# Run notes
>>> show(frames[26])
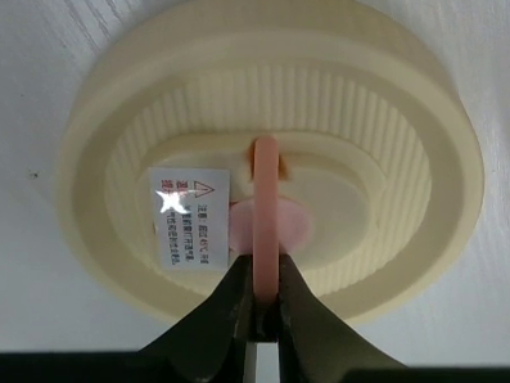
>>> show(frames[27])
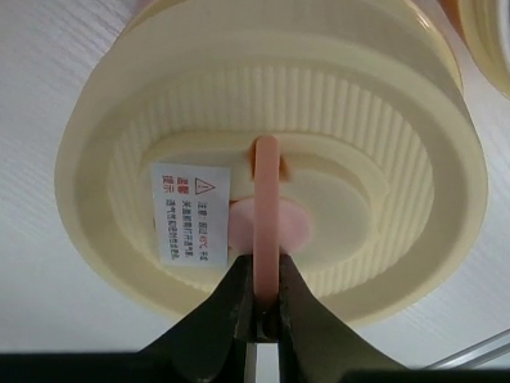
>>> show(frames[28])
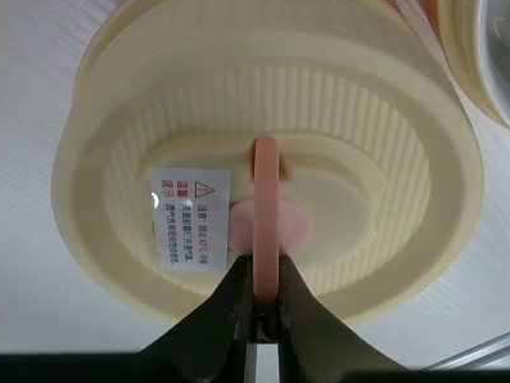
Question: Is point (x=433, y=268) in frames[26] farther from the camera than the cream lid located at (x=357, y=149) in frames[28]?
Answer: Yes

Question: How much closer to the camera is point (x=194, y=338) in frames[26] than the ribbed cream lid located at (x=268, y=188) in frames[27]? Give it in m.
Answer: 0.040 metres

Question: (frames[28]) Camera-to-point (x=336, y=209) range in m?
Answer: ~0.135 metres

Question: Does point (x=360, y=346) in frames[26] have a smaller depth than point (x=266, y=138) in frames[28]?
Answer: Yes

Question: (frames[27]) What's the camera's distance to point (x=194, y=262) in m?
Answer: ~0.152 metres

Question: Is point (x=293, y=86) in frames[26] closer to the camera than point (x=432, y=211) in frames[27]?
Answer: Yes

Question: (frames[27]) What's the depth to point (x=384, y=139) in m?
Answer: ~0.125 metres

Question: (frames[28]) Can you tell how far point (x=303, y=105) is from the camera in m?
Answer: ~0.118 metres

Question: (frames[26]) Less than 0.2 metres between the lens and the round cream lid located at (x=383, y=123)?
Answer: Yes

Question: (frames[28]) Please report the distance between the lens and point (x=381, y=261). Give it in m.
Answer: ~0.156 metres

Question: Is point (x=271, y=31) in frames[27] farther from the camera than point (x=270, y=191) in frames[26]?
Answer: No

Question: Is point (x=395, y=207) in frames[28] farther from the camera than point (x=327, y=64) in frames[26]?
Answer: Yes

